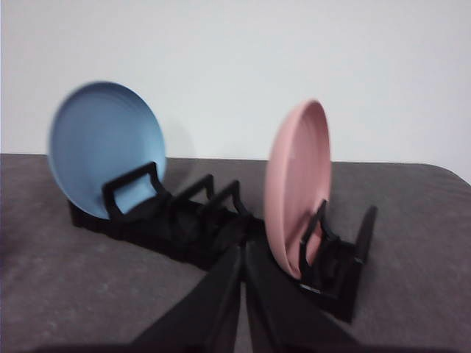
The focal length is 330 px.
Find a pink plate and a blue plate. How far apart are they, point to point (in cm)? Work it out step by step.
Pink plate: at (298, 168), depth ≈ 41.2 cm
Blue plate: at (105, 130), depth ≈ 49.5 cm
Gap across the image ≈ 27.8 cm
Depth gap = 49.5 - 41.2 = 8.3 cm
Straight-line distance = sqrt(gap across the image^2 + depth gap^2) = sqrt(27.8^2 + 8.3^2) = 29.0 cm
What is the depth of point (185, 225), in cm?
48.1
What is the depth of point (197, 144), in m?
0.754
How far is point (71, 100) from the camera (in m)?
0.433
